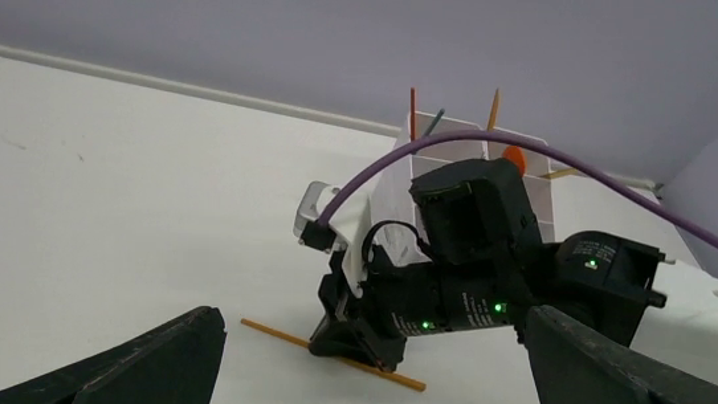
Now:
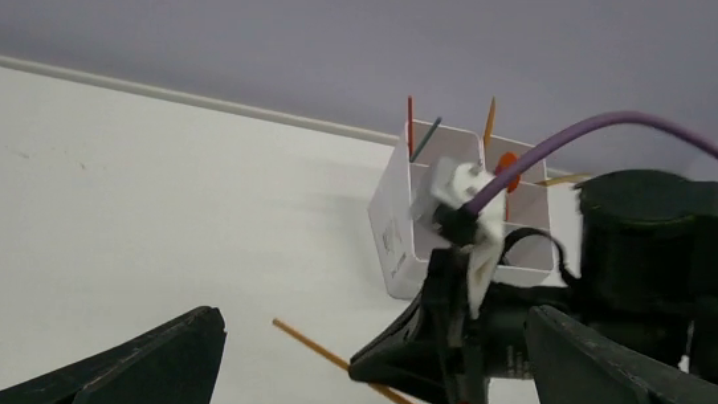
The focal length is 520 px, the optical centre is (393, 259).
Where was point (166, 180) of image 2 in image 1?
[165, 172]
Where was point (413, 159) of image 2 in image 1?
[416, 151]
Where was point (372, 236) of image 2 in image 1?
hidden
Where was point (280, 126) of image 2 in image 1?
[280, 117]
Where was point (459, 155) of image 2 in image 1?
[462, 147]
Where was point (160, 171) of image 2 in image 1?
[159, 162]
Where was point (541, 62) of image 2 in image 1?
[543, 53]
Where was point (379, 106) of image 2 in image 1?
[380, 97]
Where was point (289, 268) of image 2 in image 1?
[289, 260]
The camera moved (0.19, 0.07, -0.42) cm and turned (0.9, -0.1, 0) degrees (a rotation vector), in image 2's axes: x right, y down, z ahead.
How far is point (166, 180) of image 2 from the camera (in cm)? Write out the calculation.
In image 1: (165, 172)
Lens distortion: small
Without the rotation = (165, 172) rotated by (-0.9, 0.1, 0) degrees = (167, 180)
Shift in x = 167 - 166 = 1 px, too small to triangulate
Depth ≈ 55.1 cm
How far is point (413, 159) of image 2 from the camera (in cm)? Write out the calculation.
In image 1: (416, 151)
Lens distortion: small
Without the rotation = (416, 151) rotated by (-0.9, 0.1, 0) degrees = (417, 159)
Shift in x = 417 - 413 = 4 px, too small to triangulate
Depth ≈ 57.5 cm
